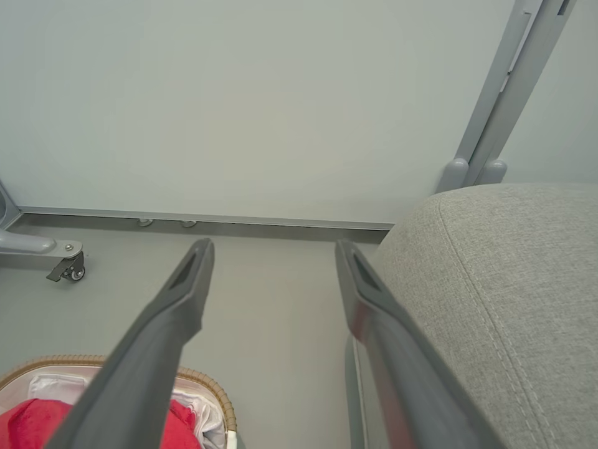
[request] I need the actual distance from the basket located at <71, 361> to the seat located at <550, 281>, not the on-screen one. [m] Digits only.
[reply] 0.476
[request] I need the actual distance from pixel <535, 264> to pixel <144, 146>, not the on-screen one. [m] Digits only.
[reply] 0.591
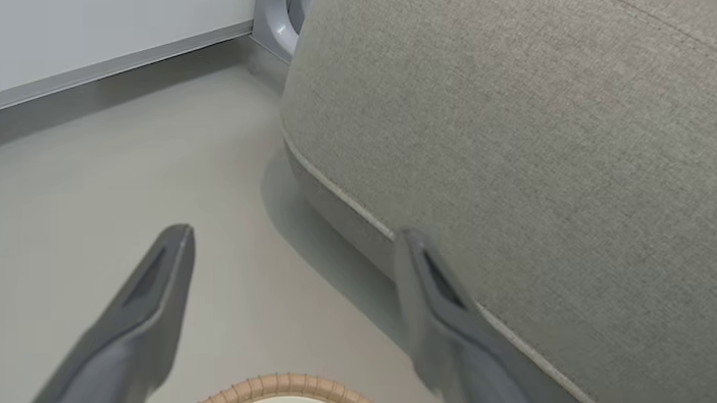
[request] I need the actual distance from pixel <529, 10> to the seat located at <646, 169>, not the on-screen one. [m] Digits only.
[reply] 0.109
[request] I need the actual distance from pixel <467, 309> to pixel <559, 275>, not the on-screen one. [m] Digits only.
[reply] 0.270
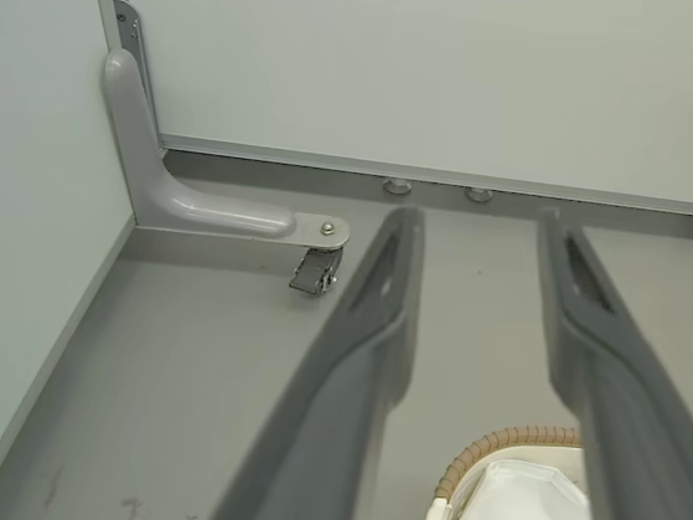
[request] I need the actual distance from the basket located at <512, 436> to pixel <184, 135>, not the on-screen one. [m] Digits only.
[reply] 0.507
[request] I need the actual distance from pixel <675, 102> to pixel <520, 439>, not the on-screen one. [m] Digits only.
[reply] 0.434
